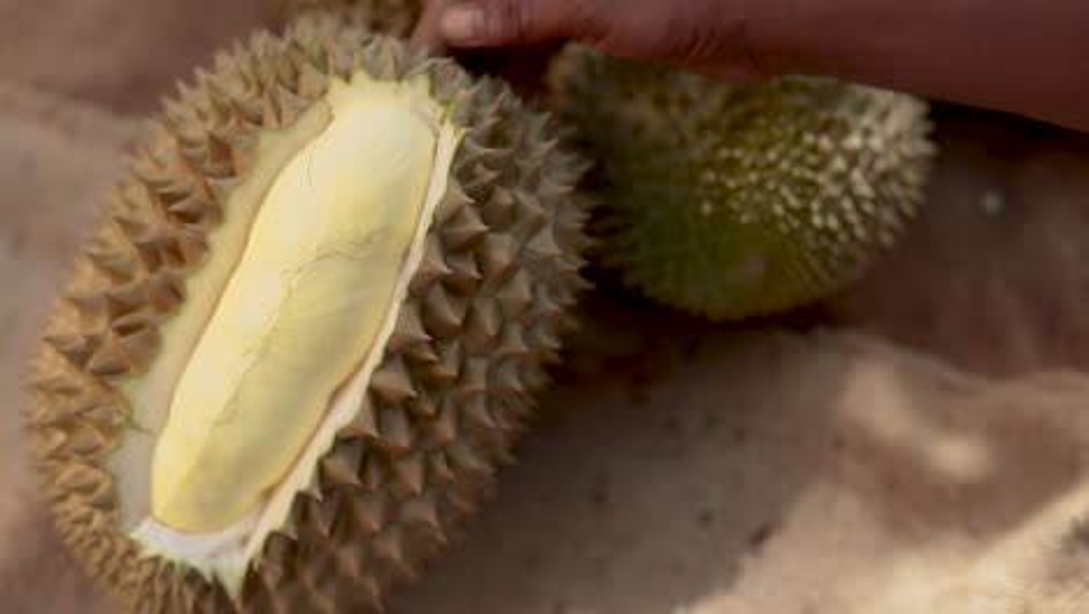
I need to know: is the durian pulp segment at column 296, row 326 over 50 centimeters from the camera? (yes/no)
Yes.

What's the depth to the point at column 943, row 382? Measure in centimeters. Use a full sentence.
The distance between the lens and the point at column 943, row 382 is 81.4 centimeters.

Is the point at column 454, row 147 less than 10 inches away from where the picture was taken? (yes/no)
No.

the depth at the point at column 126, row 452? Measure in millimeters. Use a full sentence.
The distance from the camera to the point at column 126, row 452 is 628 millimeters.

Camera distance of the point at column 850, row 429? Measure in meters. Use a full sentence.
The z-distance from the camera to the point at column 850, row 429 is 0.798 meters.

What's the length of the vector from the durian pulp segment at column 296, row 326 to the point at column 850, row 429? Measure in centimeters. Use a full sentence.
The segment joining the durian pulp segment at column 296, row 326 and the point at column 850, row 429 has a length of 27.6 centimeters.

